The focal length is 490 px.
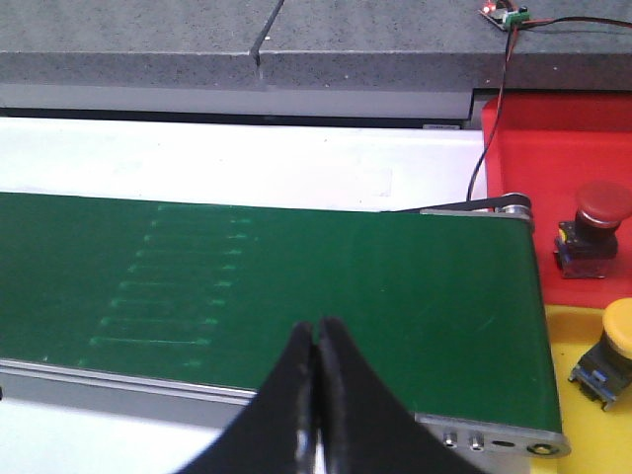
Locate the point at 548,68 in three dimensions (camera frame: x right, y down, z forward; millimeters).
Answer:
(217, -145, 452)

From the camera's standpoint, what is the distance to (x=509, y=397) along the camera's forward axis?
0.872 feet

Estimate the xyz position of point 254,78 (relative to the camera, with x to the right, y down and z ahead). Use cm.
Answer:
(-6.3, -15.7, 52.1)

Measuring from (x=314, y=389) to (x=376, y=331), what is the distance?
22.2 centimetres

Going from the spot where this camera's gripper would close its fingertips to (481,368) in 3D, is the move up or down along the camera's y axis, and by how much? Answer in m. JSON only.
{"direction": "down", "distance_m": 0.049}

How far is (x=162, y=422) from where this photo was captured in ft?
1.15

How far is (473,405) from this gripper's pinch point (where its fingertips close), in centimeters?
18.3

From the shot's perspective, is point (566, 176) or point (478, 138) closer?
point (566, 176)

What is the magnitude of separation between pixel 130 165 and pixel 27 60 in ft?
0.56

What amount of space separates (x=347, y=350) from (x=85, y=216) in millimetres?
364

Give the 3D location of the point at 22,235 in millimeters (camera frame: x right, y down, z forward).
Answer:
(-235, 8, 397)

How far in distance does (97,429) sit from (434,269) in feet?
0.87

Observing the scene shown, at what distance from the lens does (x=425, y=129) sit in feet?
1.76

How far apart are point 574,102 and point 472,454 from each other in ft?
1.15

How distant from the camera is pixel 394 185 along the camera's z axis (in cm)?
48.6

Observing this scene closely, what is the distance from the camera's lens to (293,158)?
0.53 m

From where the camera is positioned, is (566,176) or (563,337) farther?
(566,176)

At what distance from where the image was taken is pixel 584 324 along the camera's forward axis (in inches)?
13.42

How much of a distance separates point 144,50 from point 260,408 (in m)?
0.53

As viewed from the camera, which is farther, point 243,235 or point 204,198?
point 204,198

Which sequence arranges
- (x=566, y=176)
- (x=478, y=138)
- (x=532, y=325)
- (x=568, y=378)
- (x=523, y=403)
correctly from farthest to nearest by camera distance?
(x=478, y=138), (x=566, y=176), (x=568, y=378), (x=532, y=325), (x=523, y=403)

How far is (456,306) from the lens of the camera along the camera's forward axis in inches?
12.08

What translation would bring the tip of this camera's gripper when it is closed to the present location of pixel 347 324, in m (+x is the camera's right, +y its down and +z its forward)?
(0.019, 0.030, 0.190)

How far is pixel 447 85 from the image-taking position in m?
0.49

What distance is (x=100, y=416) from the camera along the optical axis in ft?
1.18

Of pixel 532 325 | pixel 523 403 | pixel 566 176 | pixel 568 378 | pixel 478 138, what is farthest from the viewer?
pixel 478 138

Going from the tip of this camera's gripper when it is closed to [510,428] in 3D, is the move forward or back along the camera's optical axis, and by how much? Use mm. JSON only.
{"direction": "forward", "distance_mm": 138}
